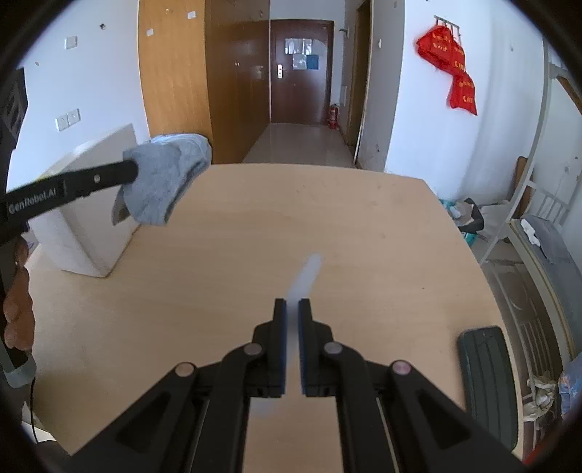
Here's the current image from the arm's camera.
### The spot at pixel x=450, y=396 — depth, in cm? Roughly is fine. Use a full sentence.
In camera coordinates, the spot at pixel x=450, y=396 has a depth of 13 centimeters.

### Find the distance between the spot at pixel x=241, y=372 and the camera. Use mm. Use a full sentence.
The z-distance from the camera to the spot at pixel x=241, y=372 is 63 millimeters.

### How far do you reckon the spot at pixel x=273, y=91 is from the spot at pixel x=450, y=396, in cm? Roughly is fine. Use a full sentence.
In the real scene, the spot at pixel x=273, y=91 and the spot at pixel x=450, y=396 are separated by 405 centimeters, point to point.

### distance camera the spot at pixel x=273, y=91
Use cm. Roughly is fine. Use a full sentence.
The z-distance from the camera to the spot at pixel x=273, y=91 is 307 centimeters.

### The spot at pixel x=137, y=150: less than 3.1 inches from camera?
No.

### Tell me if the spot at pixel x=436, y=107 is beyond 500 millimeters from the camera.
Yes.

